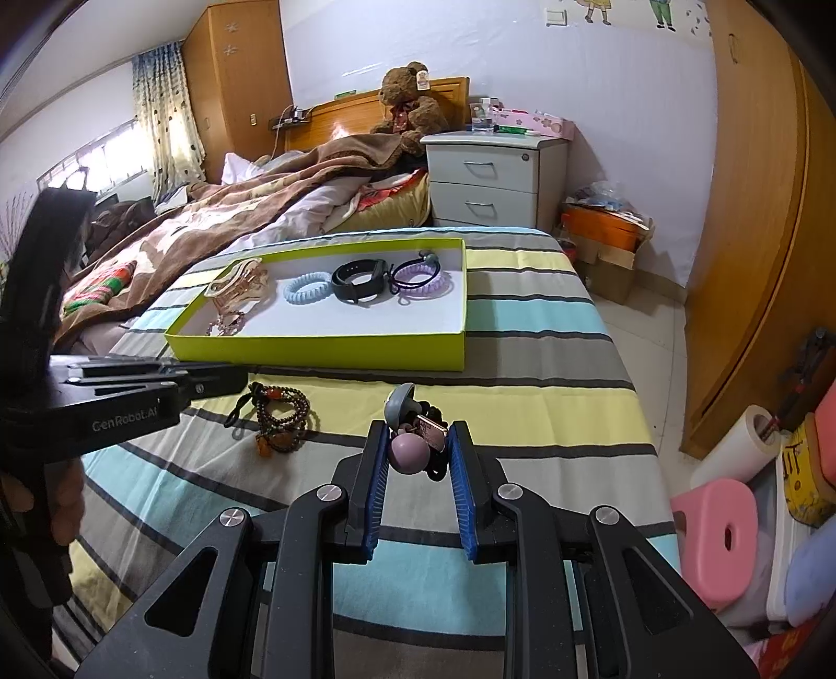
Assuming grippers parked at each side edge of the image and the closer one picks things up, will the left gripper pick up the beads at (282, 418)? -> yes
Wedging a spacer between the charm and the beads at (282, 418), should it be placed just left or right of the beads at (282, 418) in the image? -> right
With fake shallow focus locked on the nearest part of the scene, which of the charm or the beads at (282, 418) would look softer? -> the beads
